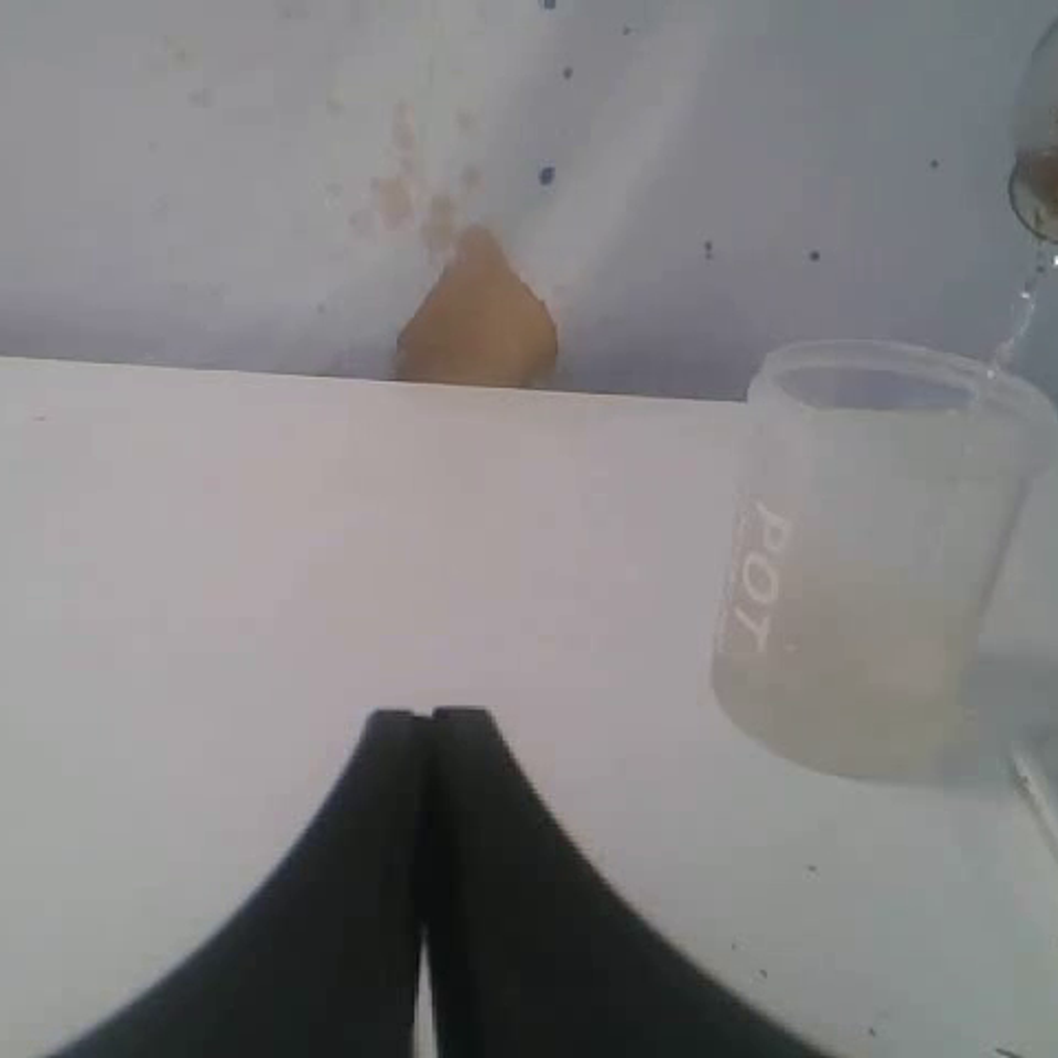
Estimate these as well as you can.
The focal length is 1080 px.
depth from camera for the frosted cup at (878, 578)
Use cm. It's 35.7 centimeters away.
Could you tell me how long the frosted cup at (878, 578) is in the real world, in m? 0.153 meters or so.
